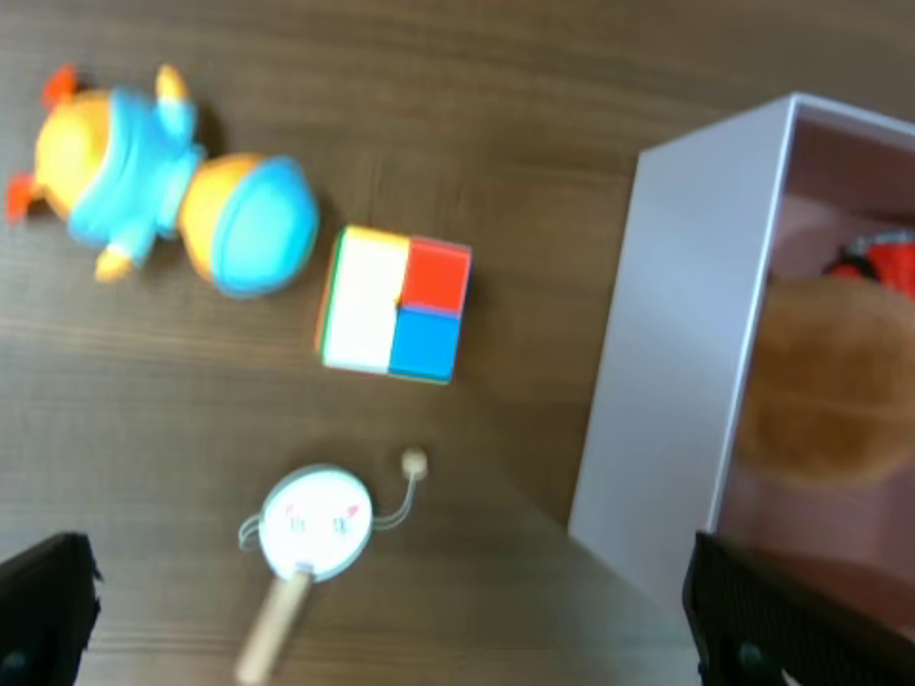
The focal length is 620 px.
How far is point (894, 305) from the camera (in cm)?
24.5
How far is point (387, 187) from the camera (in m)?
0.278
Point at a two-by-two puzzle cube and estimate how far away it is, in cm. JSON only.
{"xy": [399, 282], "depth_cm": 23.1}
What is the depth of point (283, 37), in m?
0.266
